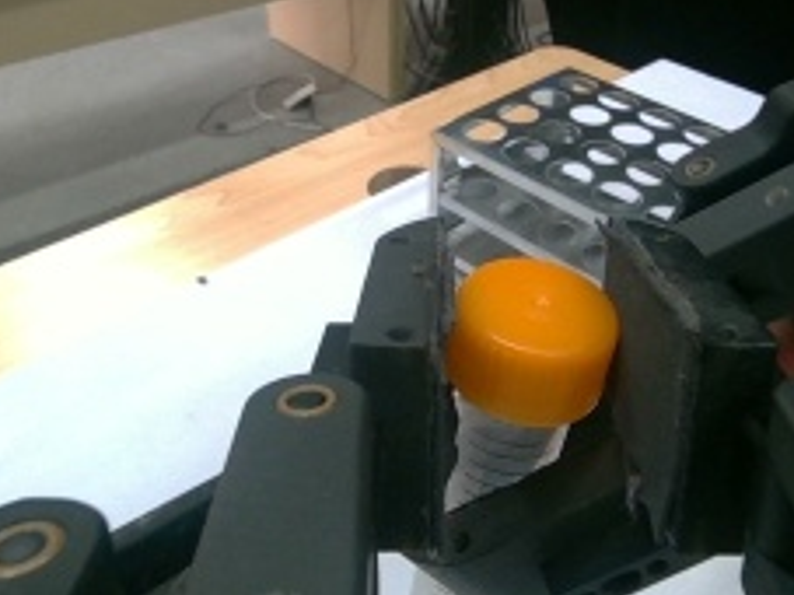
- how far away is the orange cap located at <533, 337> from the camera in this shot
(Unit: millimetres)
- 90 mm
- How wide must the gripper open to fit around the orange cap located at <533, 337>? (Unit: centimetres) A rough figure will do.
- 2 cm
